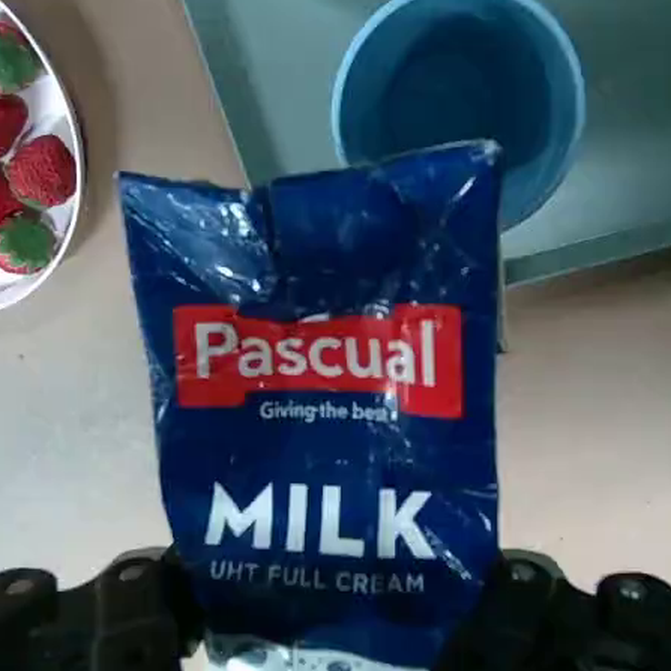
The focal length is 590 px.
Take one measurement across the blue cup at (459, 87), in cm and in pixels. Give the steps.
Physical size ≈ 7.6 cm
Opposite edges: (353, 40), (578, 139)
Size in pixels = √((578 - 353)² + (139 - 40)²) = 246 px
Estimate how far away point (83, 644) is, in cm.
8.5
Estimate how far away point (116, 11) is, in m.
0.277
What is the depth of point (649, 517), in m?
0.365
